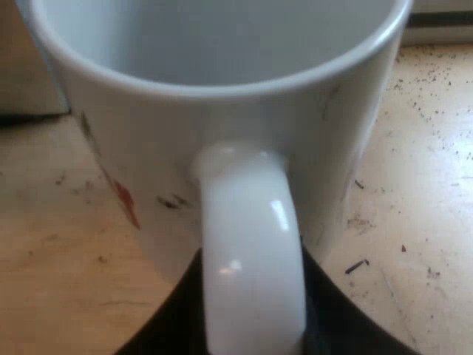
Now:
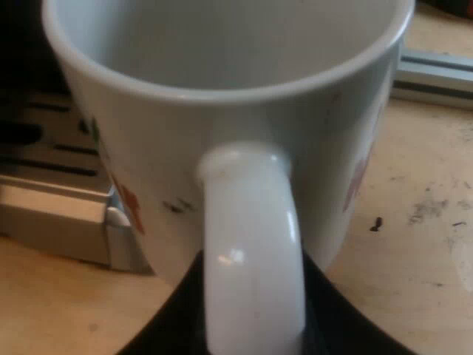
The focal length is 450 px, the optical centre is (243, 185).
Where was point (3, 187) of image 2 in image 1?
out of view
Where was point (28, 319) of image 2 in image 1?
out of view
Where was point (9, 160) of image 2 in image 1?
out of view
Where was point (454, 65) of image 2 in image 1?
out of view
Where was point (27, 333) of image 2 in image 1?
out of view
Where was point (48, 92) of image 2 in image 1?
out of view
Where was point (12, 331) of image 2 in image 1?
out of view
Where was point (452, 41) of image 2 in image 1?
out of view
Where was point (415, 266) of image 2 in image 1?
out of view
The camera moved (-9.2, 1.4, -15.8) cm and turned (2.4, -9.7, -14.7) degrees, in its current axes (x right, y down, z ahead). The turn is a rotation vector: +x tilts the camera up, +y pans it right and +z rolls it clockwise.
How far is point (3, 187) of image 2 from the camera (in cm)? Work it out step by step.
In image 1: out of view, so can't triangulate
Estimated depth ≈ 26.5 cm
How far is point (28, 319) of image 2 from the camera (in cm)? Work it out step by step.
In image 1: out of view, so can't triangulate
Estimated depth ≈ 27.6 cm
